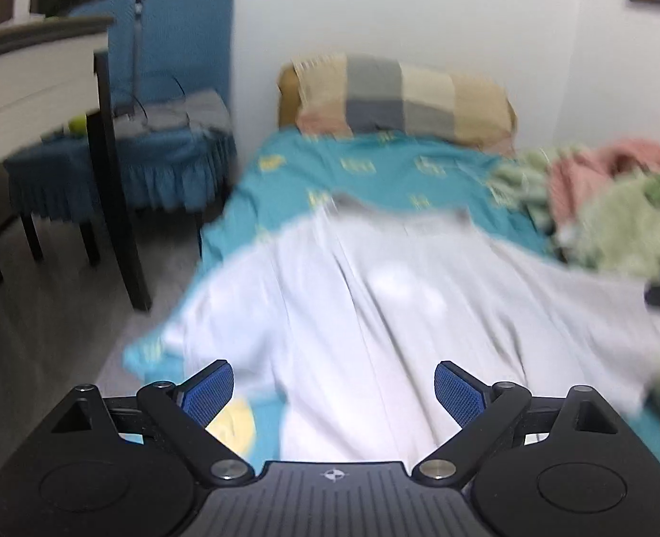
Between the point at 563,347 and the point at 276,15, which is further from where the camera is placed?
the point at 276,15

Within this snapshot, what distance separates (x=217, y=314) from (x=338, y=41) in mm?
1083

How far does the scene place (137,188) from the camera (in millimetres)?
914

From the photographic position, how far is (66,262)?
1.01 meters

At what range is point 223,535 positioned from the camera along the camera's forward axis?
0.134 feet

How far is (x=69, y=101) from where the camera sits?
448 mm

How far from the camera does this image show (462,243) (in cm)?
48.4

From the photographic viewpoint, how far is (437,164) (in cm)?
79.5

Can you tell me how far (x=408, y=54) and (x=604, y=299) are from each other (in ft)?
3.39

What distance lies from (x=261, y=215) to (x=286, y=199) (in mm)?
75

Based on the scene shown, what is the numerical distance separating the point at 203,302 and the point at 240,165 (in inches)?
42.74

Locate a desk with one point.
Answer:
[21, 90]

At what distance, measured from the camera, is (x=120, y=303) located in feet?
2.96

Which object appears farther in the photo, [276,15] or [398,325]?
[276,15]

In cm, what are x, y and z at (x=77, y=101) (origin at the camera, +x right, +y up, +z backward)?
(-45.8, 30.7, -47.2)

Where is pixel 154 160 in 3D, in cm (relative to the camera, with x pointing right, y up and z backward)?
(-48.1, 30.1, -86.2)

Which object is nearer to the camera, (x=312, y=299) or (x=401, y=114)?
(x=312, y=299)

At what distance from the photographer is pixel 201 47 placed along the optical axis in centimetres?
100.5
